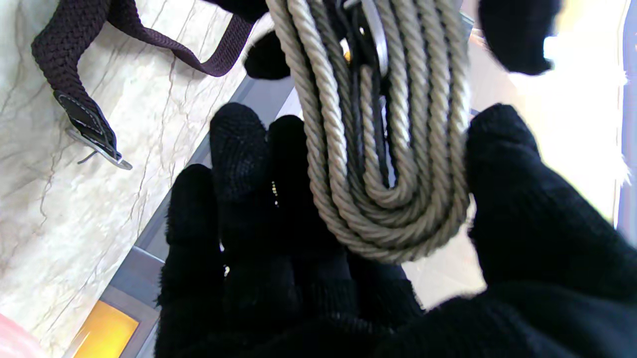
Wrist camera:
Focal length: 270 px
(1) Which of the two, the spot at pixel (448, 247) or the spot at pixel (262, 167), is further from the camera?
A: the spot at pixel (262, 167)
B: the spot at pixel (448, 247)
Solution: B: the spot at pixel (448, 247)
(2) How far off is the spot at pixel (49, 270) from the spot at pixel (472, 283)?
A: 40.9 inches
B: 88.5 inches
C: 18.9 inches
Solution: C: 18.9 inches
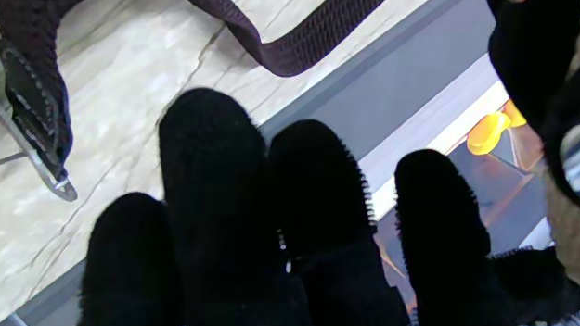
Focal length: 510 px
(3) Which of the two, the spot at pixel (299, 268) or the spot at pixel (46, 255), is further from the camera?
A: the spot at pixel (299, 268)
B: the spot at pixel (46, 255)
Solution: B: the spot at pixel (46, 255)
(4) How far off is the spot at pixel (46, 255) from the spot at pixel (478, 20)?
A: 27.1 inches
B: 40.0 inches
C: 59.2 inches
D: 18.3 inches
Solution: D: 18.3 inches
